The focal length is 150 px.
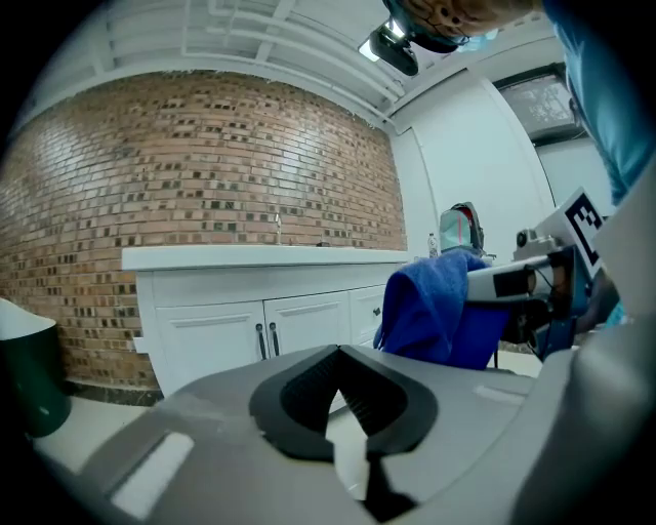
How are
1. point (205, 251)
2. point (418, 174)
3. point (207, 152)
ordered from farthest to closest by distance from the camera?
point (418, 174) > point (207, 152) > point (205, 251)

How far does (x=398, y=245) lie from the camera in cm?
153.4

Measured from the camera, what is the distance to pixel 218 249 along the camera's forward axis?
312mm

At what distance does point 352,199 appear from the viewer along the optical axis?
1.211 metres

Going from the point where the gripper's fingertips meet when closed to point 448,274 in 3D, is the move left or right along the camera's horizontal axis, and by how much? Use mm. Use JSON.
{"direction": "right", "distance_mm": 80}

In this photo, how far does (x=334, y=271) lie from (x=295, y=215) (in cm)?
59.8

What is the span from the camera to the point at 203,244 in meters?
0.667

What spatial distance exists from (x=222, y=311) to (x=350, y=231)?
1.017 m

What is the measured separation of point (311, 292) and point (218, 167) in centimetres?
91.9

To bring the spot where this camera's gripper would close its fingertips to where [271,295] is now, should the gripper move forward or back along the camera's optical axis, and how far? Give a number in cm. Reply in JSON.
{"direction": "forward", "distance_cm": 30.6}

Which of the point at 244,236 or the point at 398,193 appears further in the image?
the point at 398,193

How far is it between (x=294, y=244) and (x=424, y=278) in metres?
0.908

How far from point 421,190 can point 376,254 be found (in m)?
1.420

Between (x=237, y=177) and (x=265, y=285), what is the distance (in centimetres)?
77.3

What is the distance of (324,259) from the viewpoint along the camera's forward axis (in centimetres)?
46.3

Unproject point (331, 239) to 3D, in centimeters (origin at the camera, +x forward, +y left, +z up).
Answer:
(109.2, 1.4, 19.6)

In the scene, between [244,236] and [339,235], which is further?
[339,235]

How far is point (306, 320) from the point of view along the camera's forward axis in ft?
1.547

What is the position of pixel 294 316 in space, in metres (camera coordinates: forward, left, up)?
(0.451, 0.118, -0.151)

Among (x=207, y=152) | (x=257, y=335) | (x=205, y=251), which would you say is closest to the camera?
(x=205, y=251)

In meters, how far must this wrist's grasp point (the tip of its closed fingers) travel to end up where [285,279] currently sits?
0.363

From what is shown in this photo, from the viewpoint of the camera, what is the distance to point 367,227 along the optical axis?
1290mm

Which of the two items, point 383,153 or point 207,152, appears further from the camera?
point 383,153

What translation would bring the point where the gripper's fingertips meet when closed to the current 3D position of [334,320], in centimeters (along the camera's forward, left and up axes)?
(41.3, 0.4, -13.3)

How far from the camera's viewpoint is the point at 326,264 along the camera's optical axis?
1.598ft

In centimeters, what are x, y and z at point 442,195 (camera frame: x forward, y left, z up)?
(131.3, -111.1, 73.3)

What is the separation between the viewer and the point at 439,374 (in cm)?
5.8
